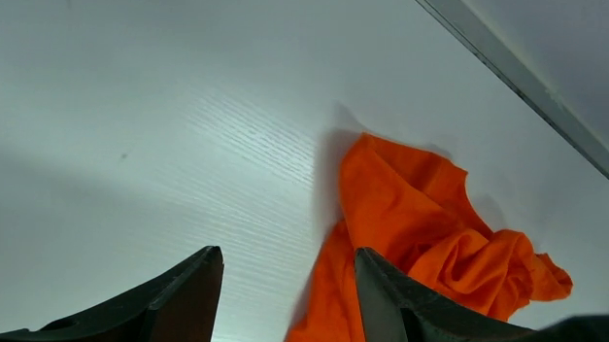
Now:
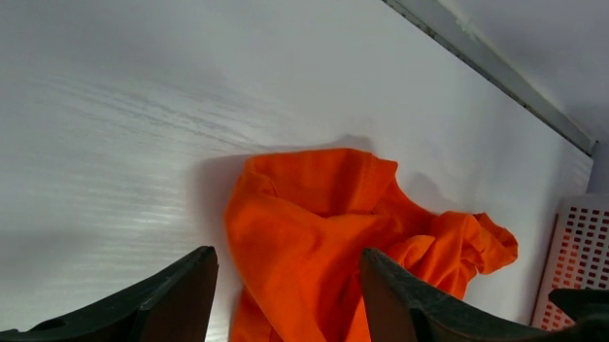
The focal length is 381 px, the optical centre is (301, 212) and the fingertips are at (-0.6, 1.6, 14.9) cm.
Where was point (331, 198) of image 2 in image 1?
[413, 183]
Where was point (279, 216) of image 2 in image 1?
[375, 170]
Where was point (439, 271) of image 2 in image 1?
[486, 270]
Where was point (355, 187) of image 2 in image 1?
[431, 179]
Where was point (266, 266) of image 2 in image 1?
[359, 200]
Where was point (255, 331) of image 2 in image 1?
[338, 251]
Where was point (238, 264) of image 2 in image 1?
[341, 194]
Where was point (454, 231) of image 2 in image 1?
[506, 241]
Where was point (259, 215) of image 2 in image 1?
[363, 164]
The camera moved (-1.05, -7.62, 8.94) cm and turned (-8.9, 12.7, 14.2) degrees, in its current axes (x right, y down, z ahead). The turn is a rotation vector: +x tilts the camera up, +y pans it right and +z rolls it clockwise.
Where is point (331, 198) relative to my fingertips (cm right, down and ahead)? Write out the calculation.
Same point in image 1: (413, 183)
Lens distortion: small
Corrected for the turn = (413, 183) rotated by (8.9, -12.7, -14.2) degrees = (310, 109)
Parallax in y = 109 - 198 = -89 px
Pixels from centre = 109 - 212 = -103 px
Depth = (focal length · move down - pixels from centre · move ahead) / parallax = (381 · (-7.62) - (-103) · 8.94) / (-89) = (-2903.22 - (-920.82)) / (-89) = -1982.4 / (-89) = 22.3 cm
Right of the camera = (x - centre x) · depth / focal length = (331 - 301) · 22.3 / 381 = 1.8 cm
Down from the camera = (y - centre y) · depth / focal length = (198 - 212) · 22.3 / 381 = -0.8 cm
Offset = (right, down, depth) - fingertips = (1.8, -0.8, 22.3) - (-0.6, 1.6, 14.9) = (2.4, -2.4, 7.4) cm
Between the fingers? no
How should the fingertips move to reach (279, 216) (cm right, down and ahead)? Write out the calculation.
Same point in image 1: (375, 170)
Lens distortion: small
Corrected for the turn = (375, 170) rotated by (8.9, -12.7, -14.2) degrees = (271, 103)
Parallax in y = 103 - 216 = -113 px
Pixels from centre = 103 - 212 = -109 px
Depth = (focal length · move down - pixels from centre · move ahead) / parallax = (381 · (-7.62) - (-109) · 8.94) / (-113) = (-2903.22 - (-974.46)) / (-113) = -1928.76 / (-113) = 17.1 cm
Right of the camera = (x - centre x) · depth / focal length = (279 - 301) · 17.1 / 381 = -1.0 cm
Down from the camera = (y - centre y) · depth / focal length = (216 - 212) · 17.1 / 381 = 0.2 cm
Offset = (right, down, depth) - fingertips = (-1.0, 0.2, 17.1) - (-0.6, 1.6, 14.9) = (-0.4, -1.4, 2.2) cm
Between the fingers? no
